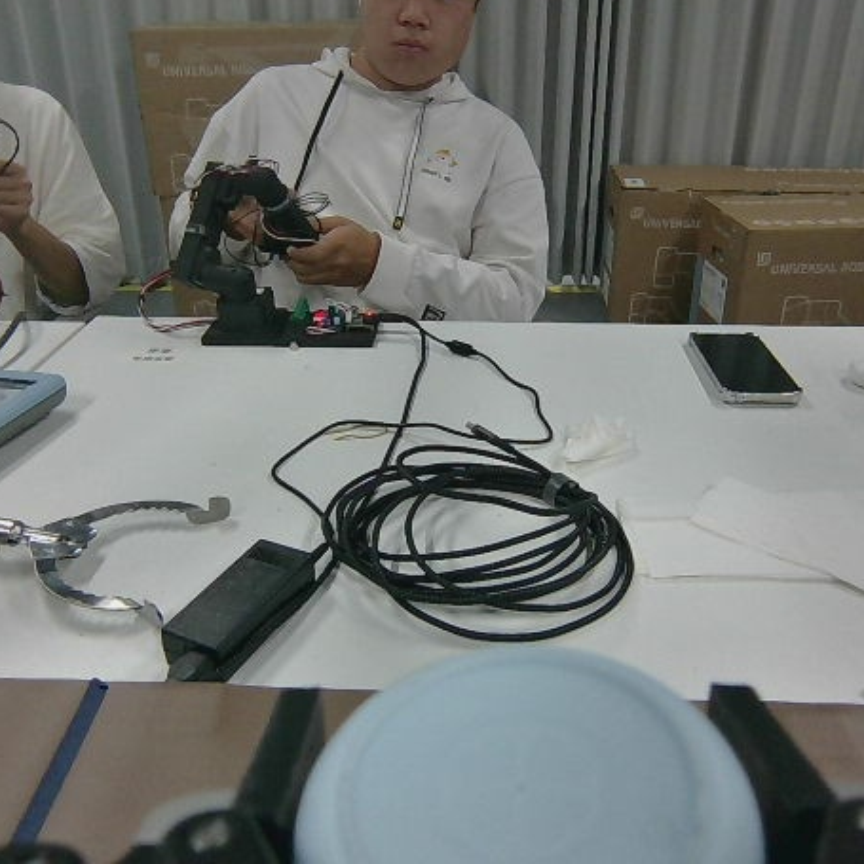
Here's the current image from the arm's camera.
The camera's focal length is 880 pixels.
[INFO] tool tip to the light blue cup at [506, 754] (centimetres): 2
